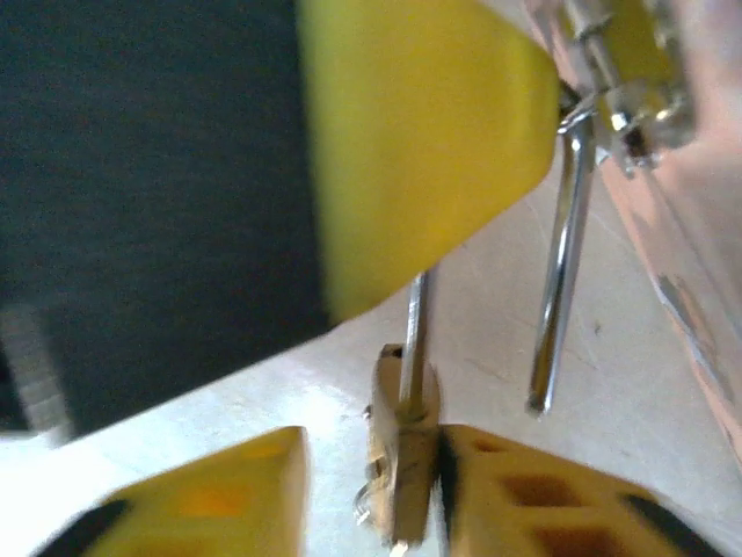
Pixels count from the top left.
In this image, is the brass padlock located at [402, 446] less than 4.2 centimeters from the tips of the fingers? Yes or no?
Yes.
